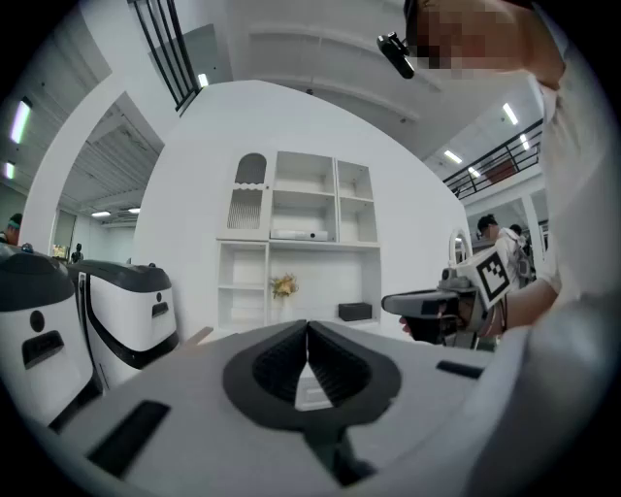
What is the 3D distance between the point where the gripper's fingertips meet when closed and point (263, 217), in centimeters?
76.1

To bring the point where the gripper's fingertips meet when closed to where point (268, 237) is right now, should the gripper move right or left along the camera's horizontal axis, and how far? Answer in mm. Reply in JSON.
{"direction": "left", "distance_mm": 234}

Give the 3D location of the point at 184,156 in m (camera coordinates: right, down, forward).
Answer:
(-1.198, -0.874, 1.010)

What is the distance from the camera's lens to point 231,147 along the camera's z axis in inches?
43.16

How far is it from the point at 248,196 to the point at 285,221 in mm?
338

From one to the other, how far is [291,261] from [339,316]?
53.7cm

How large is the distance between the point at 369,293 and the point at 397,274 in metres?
0.410

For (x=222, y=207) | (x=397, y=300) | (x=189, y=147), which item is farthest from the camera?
(x=189, y=147)

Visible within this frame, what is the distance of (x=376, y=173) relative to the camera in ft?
4.364

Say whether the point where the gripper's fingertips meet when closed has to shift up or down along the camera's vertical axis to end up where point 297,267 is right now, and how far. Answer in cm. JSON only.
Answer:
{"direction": "down", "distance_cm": 8.7}

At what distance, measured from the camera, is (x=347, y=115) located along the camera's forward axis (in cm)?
145.7

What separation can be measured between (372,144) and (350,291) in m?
1.626

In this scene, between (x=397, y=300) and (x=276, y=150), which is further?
(x=276, y=150)

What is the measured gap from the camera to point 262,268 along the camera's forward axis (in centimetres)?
99.1

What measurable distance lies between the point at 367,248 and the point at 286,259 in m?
0.559

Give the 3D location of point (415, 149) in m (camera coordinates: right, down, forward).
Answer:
(2.917, -2.733, 3.061)

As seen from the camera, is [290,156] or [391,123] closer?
[290,156]

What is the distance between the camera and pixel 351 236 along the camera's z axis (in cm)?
114.1

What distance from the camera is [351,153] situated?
4.311 feet

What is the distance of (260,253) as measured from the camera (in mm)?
1006

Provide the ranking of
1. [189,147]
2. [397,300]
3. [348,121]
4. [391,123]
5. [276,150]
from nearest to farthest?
[397,300]
[276,150]
[189,147]
[348,121]
[391,123]

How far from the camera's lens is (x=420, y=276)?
4.006 feet

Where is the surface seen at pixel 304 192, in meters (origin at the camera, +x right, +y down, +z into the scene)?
(-0.036, -0.343, 0.875)

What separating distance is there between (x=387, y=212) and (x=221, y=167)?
1543mm

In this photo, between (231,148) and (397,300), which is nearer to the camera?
(397,300)

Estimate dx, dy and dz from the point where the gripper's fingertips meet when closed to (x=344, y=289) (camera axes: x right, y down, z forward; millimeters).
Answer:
(255, 263, 954)

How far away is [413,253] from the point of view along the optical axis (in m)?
1.245
